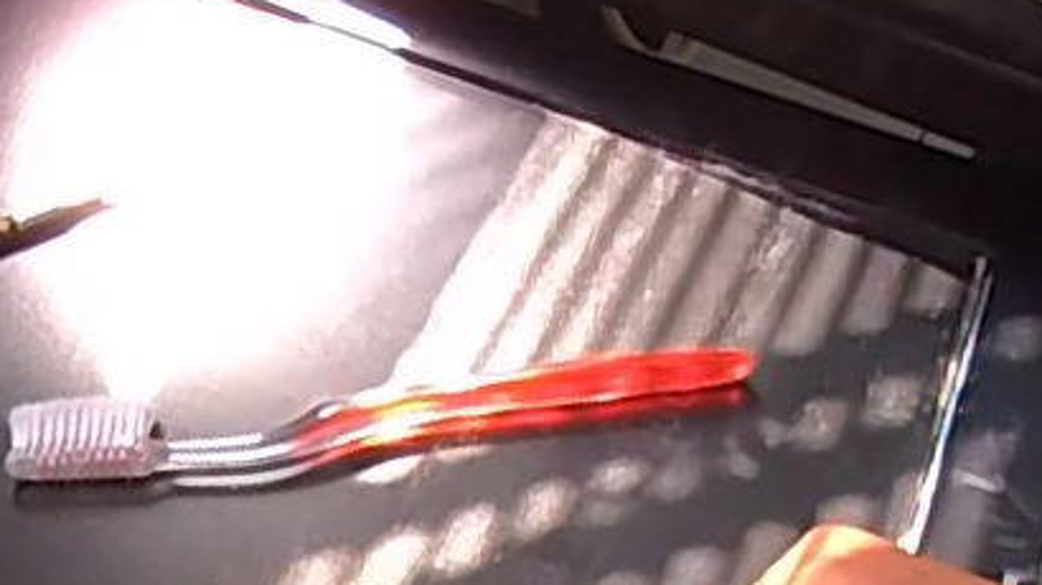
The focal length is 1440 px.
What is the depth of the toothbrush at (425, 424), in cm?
37.2
